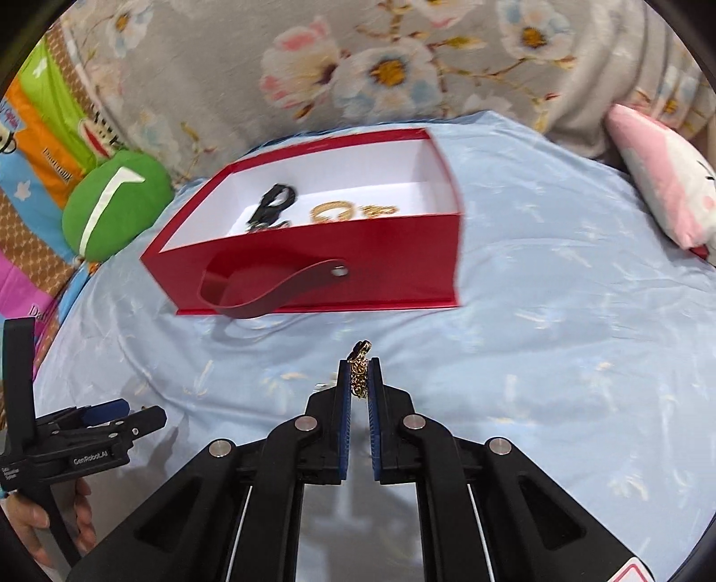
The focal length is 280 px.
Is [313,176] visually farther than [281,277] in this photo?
Yes

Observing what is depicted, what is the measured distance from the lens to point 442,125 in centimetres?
45.4

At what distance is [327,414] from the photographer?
0.08 m

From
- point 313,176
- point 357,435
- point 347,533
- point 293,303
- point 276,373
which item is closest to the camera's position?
point 347,533

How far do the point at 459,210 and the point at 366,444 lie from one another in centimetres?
17.5

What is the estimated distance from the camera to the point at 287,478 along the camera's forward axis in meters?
0.05

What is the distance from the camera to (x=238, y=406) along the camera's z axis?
20.3 centimetres

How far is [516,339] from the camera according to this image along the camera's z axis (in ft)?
0.66

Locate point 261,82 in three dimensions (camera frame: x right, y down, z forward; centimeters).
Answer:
(-20.0, -44.3, 40.6)

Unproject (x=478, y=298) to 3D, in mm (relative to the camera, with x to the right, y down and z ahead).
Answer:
(107, -2, 237)

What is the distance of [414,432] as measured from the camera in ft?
0.22

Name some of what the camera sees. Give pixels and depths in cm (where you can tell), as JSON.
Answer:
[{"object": "gold chain", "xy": [359, 374]}, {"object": "gold bangle", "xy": [334, 211]}, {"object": "red box", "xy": [313, 264], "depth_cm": 21.2}]

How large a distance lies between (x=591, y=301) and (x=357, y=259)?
0.774ft

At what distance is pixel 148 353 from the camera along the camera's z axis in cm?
25.8

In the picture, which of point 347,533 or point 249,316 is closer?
point 347,533

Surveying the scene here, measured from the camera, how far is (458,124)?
45.4 centimetres

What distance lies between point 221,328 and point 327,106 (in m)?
0.49

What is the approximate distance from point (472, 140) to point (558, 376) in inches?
17.17
